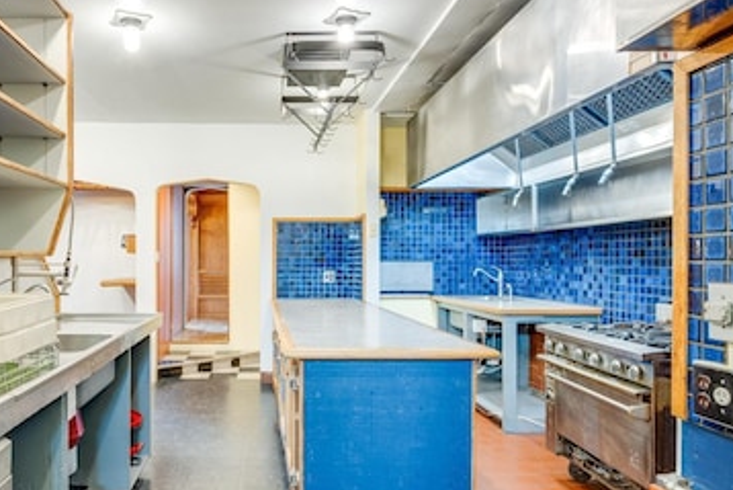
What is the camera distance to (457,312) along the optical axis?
205 inches

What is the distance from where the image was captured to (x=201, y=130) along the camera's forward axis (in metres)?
5.65

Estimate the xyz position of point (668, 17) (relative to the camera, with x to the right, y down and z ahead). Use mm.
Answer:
(597, -463, 1306)

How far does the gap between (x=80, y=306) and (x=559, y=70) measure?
6.14 meters

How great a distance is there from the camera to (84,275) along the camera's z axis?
6711 millimetres

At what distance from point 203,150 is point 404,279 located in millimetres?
2527

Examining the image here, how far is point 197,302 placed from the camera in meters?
8.90

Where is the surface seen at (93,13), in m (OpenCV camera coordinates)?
(-1.67, -1.41, 3.12)

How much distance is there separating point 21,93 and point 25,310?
1384mm

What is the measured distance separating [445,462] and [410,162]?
11.7ft

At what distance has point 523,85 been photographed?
3.24 m

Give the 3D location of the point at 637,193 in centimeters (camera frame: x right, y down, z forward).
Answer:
(167, -31, 395)

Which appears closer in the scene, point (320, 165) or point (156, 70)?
point (156, 70)

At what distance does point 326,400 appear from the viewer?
2505 millimetres

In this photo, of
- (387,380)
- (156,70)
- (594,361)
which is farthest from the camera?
(156,70)

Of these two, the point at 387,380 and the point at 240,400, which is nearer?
the point at 387,380

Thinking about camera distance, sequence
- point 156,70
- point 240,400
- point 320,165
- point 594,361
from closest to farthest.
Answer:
point 594,361 < point 156,70 < point 240,400 < point 320,165

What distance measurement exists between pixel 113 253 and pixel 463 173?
4666 mm

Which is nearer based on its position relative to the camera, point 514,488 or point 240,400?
point 514,488

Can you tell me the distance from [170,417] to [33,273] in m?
2.06

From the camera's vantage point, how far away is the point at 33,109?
2514mm

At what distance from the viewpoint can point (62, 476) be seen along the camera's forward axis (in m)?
1.75

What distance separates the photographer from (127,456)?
2.71 m
